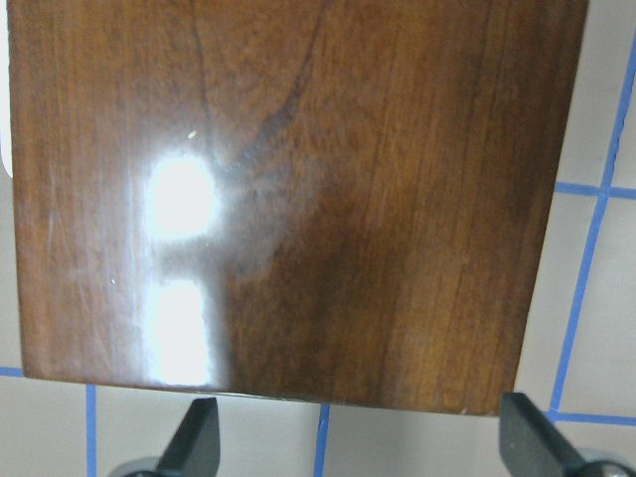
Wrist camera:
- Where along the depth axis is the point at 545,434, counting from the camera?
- 4.5 inches.
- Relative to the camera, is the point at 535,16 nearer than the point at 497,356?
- Yep.
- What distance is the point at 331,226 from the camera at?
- 9.0 inches.
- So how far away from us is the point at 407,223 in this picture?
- 9.0 inches.
